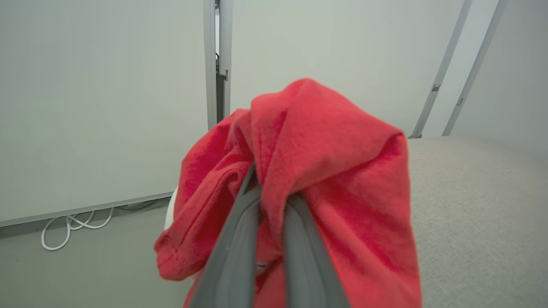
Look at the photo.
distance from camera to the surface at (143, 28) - 20.4 inches.
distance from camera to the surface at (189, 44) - 22.8 inches.
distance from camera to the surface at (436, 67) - 40.9 inches.
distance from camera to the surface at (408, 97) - 41.8 inches.
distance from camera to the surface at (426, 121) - 47.0 inches.
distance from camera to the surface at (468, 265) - 9.8 inches.
